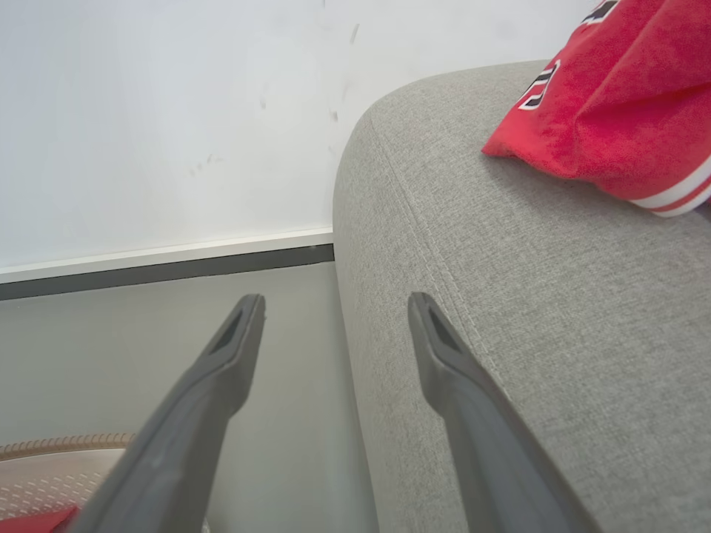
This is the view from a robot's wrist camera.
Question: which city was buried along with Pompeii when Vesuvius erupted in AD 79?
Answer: Herculaneum was buried in the same eruption.

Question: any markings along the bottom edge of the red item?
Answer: Yes, it has white stripes with a thin red line between them.

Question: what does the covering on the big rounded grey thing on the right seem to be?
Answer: woven fabric upholstery

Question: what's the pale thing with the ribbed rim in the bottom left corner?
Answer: It looks like a basket or bin with a textured inside, only partly in view.

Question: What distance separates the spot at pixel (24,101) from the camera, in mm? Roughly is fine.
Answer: 436 millimeters

